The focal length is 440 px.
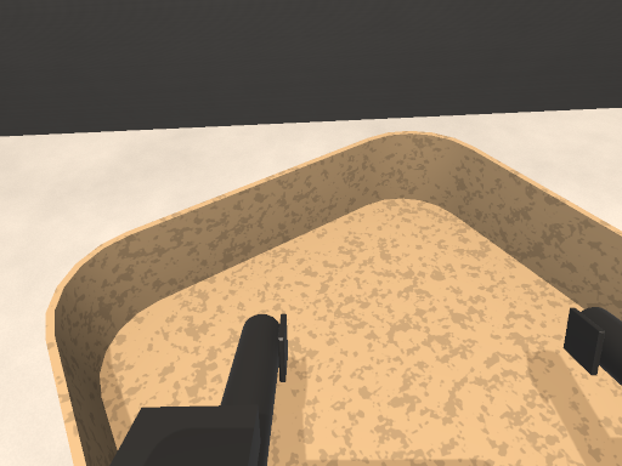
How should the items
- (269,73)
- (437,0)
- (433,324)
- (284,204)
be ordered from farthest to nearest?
(269,73), (437,0), (284,204), (433,324)

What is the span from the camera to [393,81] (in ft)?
2.04

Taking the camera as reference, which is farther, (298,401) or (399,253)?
(399,253)

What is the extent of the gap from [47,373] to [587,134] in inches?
13.19

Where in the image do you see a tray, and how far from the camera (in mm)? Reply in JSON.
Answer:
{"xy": [375, 308], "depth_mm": 192}

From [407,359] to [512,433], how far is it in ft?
0.14

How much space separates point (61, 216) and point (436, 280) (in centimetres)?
20.7

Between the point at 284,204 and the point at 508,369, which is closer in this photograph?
the point at 508,369

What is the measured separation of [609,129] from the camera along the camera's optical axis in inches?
11.69

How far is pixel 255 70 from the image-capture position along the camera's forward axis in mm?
605

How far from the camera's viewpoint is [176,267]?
194mm

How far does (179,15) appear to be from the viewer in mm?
554

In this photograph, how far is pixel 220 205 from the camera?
0.614ft

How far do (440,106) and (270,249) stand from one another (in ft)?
1.70

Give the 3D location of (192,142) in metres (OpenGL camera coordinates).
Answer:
(-0.081, 0.062, -0.303)

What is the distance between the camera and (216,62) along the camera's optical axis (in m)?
0.60

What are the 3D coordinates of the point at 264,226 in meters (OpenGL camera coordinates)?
(-0.022, 0.003, -0.209)

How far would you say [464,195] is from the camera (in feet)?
0.73
